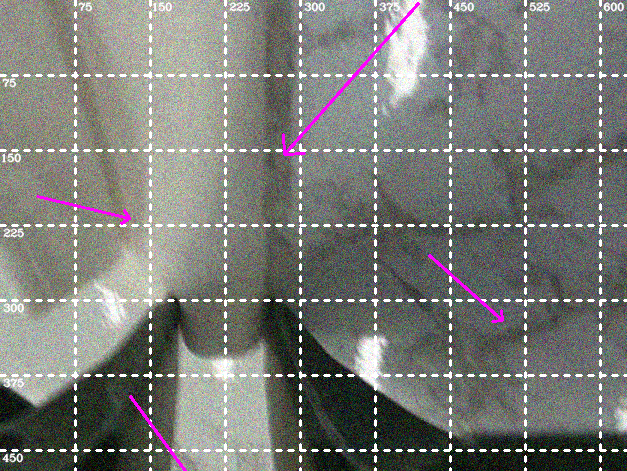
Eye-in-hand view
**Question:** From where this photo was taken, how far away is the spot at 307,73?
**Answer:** 4.5 inches.

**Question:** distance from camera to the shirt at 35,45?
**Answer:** 5.5 inches.

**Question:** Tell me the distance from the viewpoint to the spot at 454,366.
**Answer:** 5.2 inches.

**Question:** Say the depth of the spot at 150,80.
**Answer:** 5.0 inches.

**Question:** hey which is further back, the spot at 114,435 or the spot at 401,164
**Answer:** The spot at 401,164.

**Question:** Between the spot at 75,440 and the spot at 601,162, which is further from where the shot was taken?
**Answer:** The spot at 601,162.

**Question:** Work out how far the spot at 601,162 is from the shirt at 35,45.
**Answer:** 4.6 inches.

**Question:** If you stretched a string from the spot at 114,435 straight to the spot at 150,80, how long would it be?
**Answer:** 3.0 inches.

